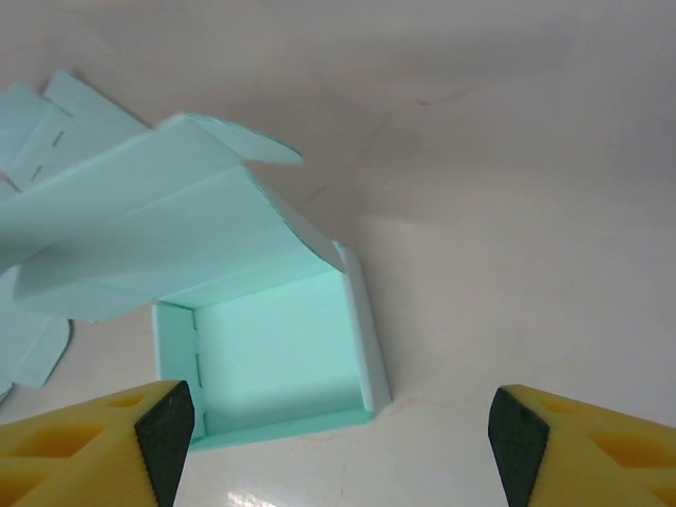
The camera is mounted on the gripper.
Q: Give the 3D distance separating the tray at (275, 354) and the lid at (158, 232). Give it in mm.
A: 134mm
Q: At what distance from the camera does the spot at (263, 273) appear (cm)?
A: 28.6cm
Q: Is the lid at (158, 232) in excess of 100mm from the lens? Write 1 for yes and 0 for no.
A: 1
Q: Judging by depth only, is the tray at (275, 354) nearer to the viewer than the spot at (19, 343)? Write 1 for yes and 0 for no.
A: 1
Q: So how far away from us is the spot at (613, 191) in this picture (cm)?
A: 25.0cm
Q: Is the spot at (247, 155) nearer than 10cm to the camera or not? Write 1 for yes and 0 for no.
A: 0
